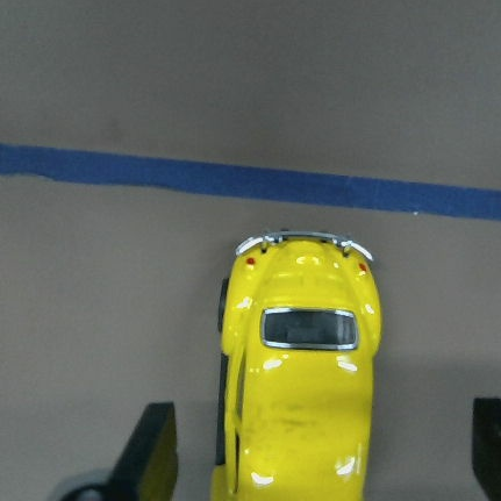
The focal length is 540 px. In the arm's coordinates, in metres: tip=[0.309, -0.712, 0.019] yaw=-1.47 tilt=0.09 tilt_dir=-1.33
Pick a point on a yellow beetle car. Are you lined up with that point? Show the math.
Yellow beetle car: at (300, 317)
Where the gripper would land: (322, 420)
Error right in the image: about -0.008 m
Error up in the image: about 0.034 m
Image right, in the arm's axes = (cos(yaw), sin(yaw)) = (cos(-1.47), sin(-1.47)) = (0.101, -0.995)
Image up, in the arm's axes = (-sin(yaw), cos(yaw)) = (0.995, 0.101)
Move = error right * image right + error up * image up = -0.008 * (0.101, -0.995) + 0.034 * (0.995, 0.101) = (0.033, 0.011) m
Target = tip + move = (0.309, -0.712) + (0.033, 0.011) = (0.342, -0.701) m
Length of the move = sqrt(0.033^2 + 0.011^2) = 0.035 m
Lined up (within 0.02 m)? 0.035 >= 0.02, so no
